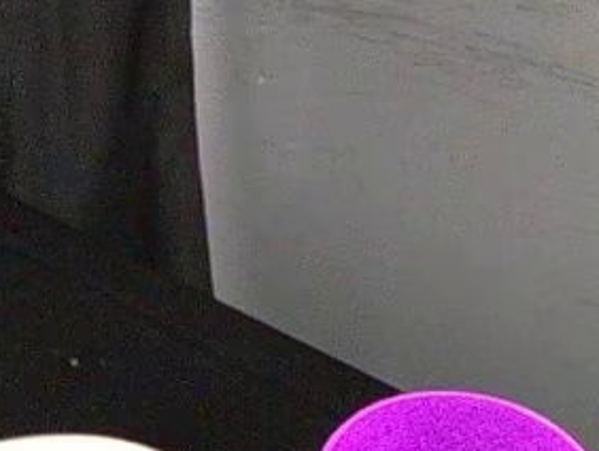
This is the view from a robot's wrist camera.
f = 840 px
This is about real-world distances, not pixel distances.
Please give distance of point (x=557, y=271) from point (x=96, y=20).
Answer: approx. 54.5cm
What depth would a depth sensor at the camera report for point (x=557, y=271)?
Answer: approx. 74.4cm
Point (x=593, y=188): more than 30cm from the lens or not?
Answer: yes
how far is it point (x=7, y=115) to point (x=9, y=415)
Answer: approx. 52.4cm
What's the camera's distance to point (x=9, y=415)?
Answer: approx. 47.7cm
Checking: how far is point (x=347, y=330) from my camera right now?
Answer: approx. 94.6cm
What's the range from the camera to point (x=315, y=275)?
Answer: approx. 95.5cm
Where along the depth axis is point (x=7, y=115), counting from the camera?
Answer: approx. 92.7cm
